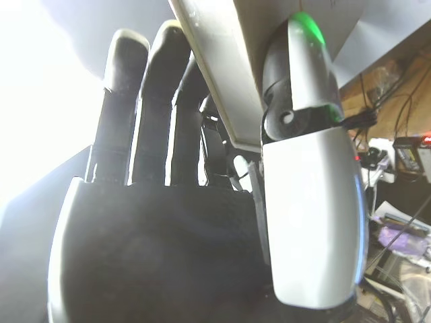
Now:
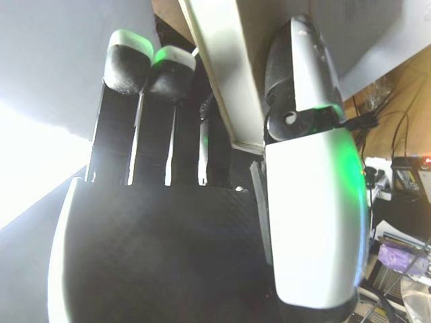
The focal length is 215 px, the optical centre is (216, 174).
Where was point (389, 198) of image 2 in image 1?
[392, 181]
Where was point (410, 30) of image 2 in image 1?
[406, 10]
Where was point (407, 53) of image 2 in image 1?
[404, 32]
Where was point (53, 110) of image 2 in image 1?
[103, 64]
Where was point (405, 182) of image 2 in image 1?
[405, 161]
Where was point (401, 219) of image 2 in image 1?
[401, 200]
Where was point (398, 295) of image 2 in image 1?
[399, 284]
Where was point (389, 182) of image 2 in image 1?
[392, 163]
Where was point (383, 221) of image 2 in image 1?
[385, 201]
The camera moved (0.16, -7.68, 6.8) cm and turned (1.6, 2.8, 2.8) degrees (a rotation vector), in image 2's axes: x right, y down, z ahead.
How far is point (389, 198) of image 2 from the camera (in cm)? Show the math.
In image 1: (392, 181)
Lens distortion: too large to triangulate
Estimated depth ~ 76.9 cm
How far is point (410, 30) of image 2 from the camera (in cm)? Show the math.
In image 1: (406, 10)
Lens distortion: too large to triangulate
Estimated depth ~ 33.1 cm
